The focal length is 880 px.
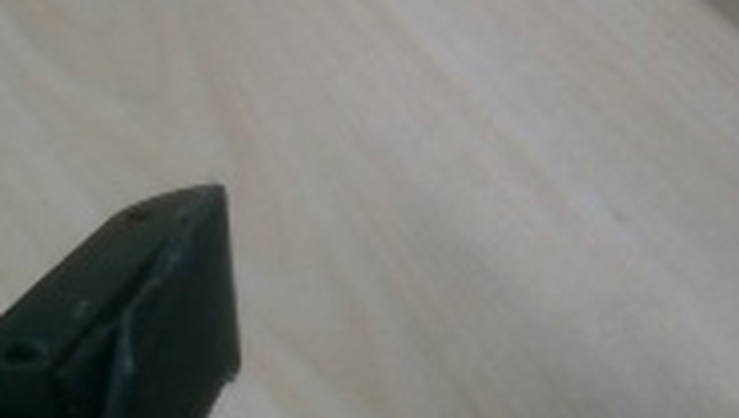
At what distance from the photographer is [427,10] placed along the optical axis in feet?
0.58

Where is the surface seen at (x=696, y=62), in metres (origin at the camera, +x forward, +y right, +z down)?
(0.159, 0.062, -0.028)

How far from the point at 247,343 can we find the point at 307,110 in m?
0.05

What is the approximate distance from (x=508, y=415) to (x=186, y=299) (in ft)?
0.23

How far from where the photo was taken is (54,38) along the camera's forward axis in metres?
0.19

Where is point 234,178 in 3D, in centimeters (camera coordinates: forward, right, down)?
(16.8, -2.4, -0.6)

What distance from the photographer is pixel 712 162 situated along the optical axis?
15.0 cm

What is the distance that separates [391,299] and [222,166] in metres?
0.04

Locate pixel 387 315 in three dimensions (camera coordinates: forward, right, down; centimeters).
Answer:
(15.0, 0.4, 1.8)

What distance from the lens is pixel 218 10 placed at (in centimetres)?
18.6

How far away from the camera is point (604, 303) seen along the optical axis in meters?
0.14

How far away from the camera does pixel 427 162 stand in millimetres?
161

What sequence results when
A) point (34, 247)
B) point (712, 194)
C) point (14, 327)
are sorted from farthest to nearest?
1. point (34, 247)
2. point (712, 194)
3. point (14, 327)

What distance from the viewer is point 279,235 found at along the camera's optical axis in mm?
161

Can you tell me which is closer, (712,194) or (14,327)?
(14,327)

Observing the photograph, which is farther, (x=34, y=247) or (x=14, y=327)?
(x=34, y=247)

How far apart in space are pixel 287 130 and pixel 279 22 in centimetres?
2.6

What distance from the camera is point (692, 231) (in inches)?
5.73

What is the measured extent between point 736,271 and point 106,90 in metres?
0.13

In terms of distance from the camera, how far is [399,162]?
0.16 metres

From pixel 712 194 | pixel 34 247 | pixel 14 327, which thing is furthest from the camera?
pixel 34 247

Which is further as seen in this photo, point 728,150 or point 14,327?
point 728,150
